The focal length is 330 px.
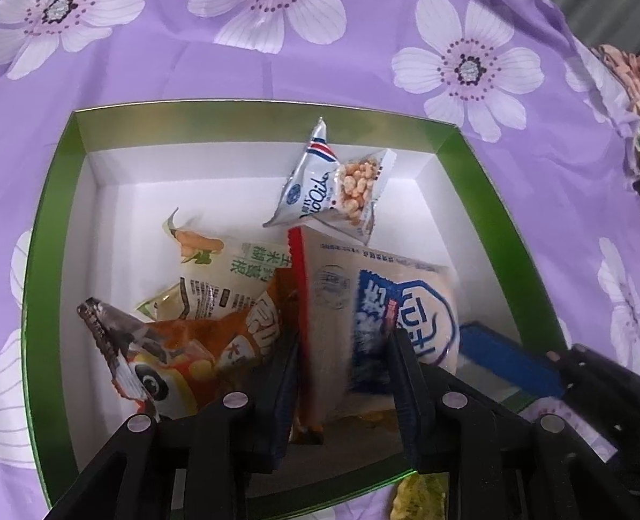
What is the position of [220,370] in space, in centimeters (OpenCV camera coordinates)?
(-3.5, 3.8, 10.6)

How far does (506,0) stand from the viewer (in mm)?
291

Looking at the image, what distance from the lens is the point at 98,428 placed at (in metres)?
0.128

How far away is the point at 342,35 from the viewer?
13.81 inches

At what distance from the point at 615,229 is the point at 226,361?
678mm

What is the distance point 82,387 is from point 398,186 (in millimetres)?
271

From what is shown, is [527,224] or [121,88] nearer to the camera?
[121,88]

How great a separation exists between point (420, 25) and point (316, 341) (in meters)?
0.428

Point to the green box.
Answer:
(47,262)

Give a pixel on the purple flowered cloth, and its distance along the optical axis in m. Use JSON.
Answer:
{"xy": [272, 47], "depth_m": 0.355}

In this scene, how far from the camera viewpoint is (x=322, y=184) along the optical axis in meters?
0.193

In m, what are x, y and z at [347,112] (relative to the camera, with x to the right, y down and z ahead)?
(0.017, -0.094, 0.195)

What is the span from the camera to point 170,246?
19.1 centimetres

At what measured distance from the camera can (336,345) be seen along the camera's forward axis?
110 mm

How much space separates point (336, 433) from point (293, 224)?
0.415 ft

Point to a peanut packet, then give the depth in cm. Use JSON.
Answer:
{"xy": [336, 187], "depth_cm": 19.2}

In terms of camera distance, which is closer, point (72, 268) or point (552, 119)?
point (72, 268)

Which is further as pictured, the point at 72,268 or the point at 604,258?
the point at 604,258

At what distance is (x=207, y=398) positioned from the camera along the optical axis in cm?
10.1

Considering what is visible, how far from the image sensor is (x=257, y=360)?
112 mm

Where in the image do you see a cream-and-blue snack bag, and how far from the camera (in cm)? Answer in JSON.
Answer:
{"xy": [379, 310], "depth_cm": 11.9}

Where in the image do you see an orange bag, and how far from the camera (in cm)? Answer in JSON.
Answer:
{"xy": [181, 353], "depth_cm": 10.3}

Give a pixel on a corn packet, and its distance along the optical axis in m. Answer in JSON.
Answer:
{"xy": [240, 272], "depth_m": 0.141}
